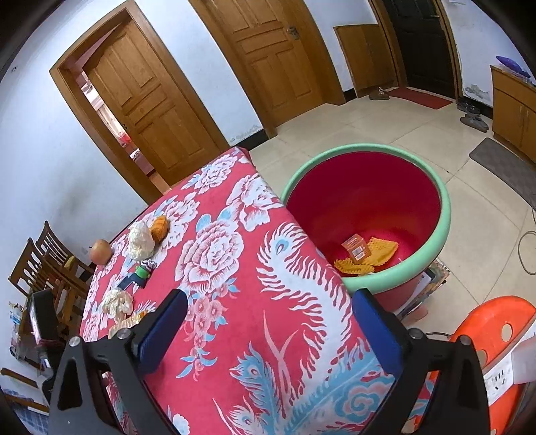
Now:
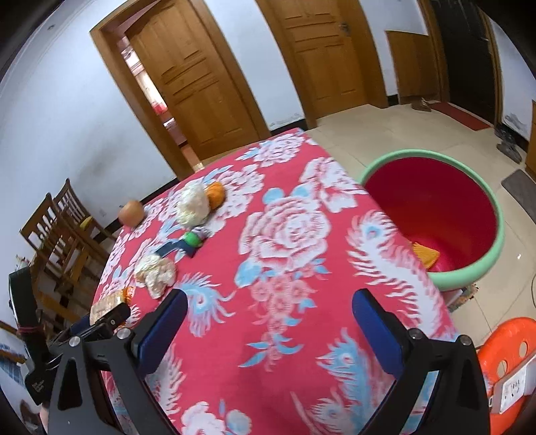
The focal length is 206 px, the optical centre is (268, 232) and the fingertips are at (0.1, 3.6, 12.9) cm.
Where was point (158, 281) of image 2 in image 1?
[119, 311]
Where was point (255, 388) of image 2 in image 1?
[188, 396]
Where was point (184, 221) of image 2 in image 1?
[135, 256]
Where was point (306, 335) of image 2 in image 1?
[220, 349]
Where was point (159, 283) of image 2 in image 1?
[120, 313]
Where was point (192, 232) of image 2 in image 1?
[141, 265]
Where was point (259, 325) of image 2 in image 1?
[187, 342]
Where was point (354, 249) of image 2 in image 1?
[263, 265]
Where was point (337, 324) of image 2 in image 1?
[244, 338]
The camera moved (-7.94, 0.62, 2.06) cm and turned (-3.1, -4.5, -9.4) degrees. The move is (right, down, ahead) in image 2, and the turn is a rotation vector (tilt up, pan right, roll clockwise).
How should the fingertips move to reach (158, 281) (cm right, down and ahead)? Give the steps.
Same point in image 1: (119, 311)
Lens distortion: too large to triangulate
Depth ≈ 23.9 cm
Right of the camera ≈ -14.5 cm
Down from the camera ≈ 6.4 cm
Offset = (right, down, depth) − fingertips = (-14.5, 6.4, 23.9) − (0.1, 3.6, 12.9) = (-14.6, 2.8, 11.0) cm
Would the fingertips close on that exact spot? no
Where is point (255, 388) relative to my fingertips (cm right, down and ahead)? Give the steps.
Same point in image 1: (188, 396)
Lens distortion: too large to triangulate
Depth ≈ 13.6 cm
Right of the camera ≈ -1.1 cm
Down from the camera ≈ 13.1 cm
Offset = (right, down, depth) − fingertips = (-1.1, 13.1, 13.6) − (0.1, 3.6, 12.9) = (-1.2, 9.5, 0.7) cm
Would the fingertips close on that exact spot? no
